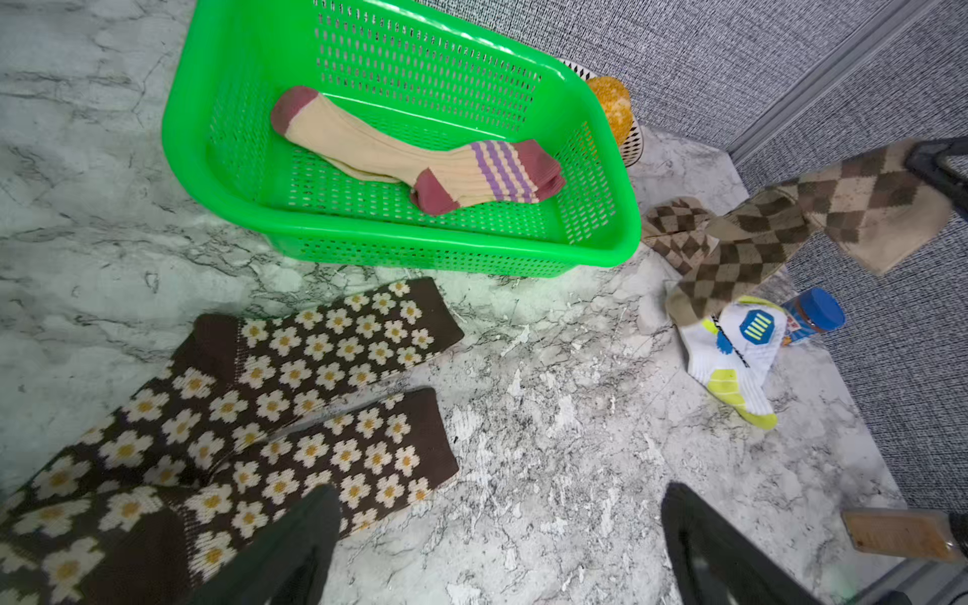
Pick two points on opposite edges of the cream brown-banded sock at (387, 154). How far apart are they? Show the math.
True span ≈ 29.5 cm
Opposite edges: (273, 128), (554, 194)
Span in the image = sqrt((554 - 273)^2 + (194 - 128)^2) = 289 px
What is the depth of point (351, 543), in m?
0.230
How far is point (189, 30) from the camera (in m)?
0.219
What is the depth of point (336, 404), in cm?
25.9
